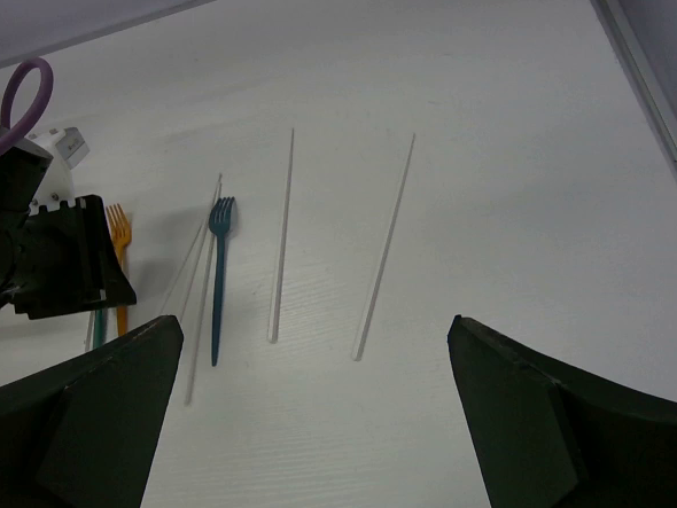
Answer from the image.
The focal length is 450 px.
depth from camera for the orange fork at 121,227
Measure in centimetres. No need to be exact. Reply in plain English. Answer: I'd estimate 49 centimetres.
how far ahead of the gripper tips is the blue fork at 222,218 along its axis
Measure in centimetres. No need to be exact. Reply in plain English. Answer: Around 26 centimetres to go.
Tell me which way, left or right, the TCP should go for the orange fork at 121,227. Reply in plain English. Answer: Pretty sure it's left.
